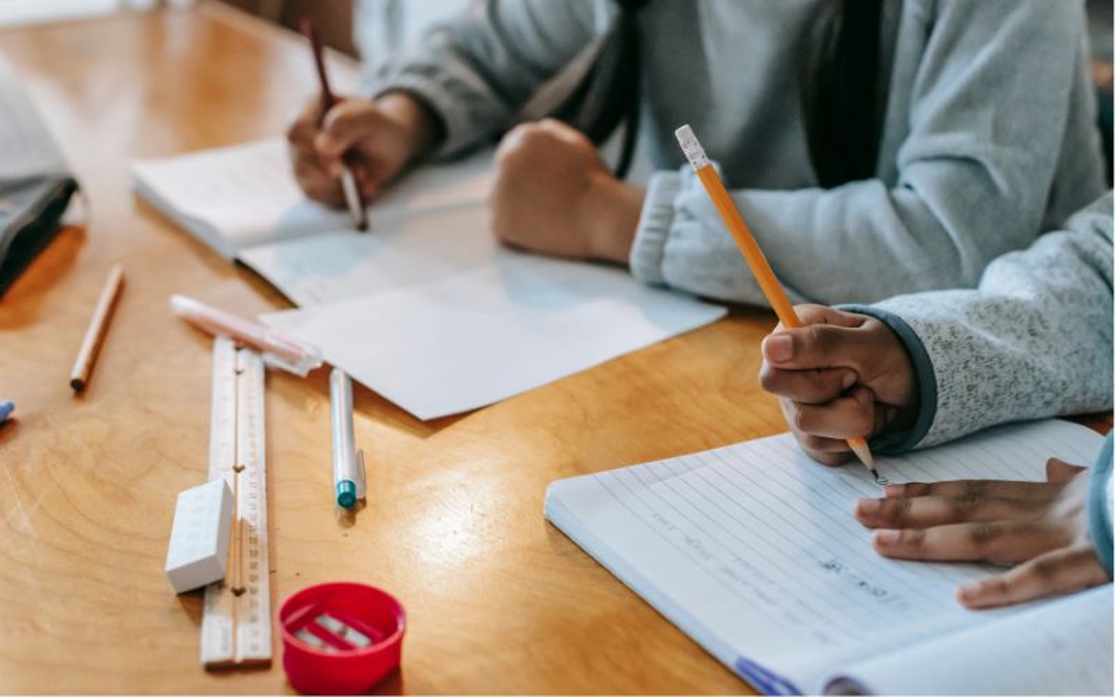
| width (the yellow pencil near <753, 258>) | 0.007 m. |
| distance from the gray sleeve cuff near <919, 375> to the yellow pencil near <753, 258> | 0.095 m. |
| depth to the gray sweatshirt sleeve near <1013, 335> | 0.871 m. |
